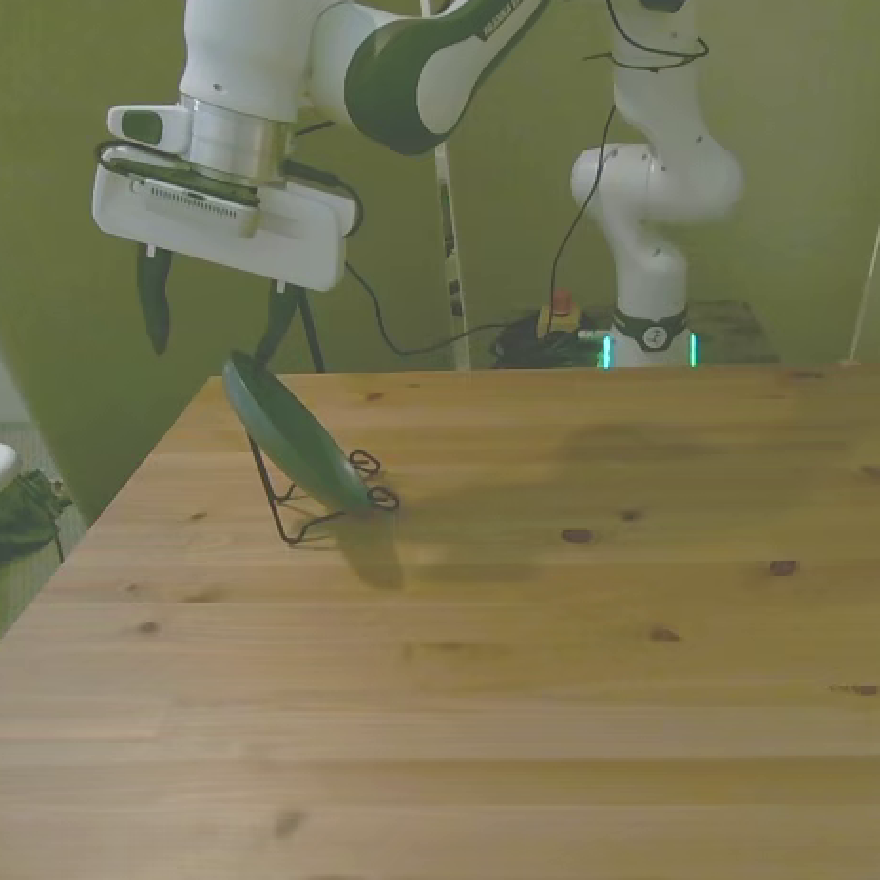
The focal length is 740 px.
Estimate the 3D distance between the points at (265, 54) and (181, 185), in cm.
13.0
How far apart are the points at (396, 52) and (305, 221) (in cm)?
15.1
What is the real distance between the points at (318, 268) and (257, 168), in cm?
8.9
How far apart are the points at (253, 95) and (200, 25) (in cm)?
5.4
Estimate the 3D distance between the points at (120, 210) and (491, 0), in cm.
34.4
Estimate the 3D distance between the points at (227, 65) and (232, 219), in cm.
11.7
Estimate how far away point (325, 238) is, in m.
0.61
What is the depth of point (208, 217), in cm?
59.9
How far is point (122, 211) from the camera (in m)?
0.60
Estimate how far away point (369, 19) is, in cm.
56.3
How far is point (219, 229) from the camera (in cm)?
60.3
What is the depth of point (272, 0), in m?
0.52
